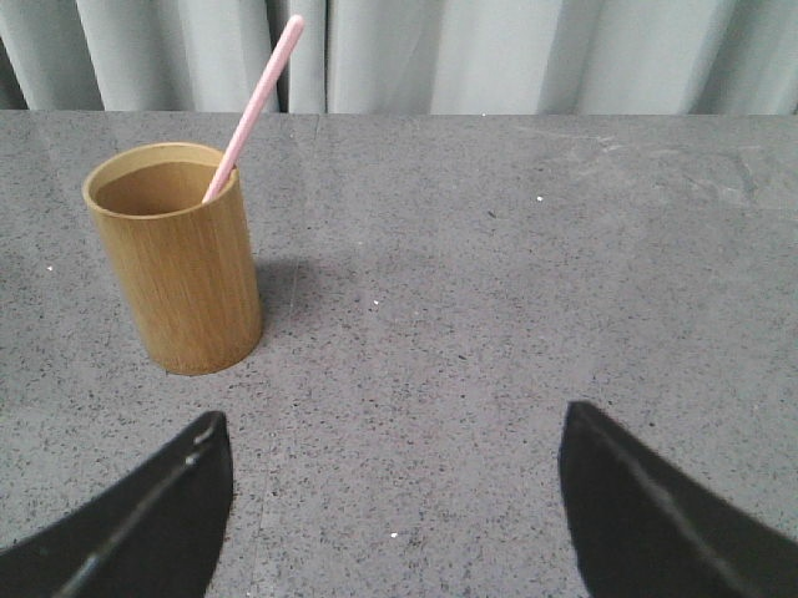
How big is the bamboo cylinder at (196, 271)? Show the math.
True size ≈ 14.6 cm
Edge pixels: (145, 146), (234, 363)
Size in the image = √((234 − 145)² + (363 − 146)²) = 235 px
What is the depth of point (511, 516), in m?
0.340
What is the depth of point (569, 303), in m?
0.467
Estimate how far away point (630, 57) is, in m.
0.680
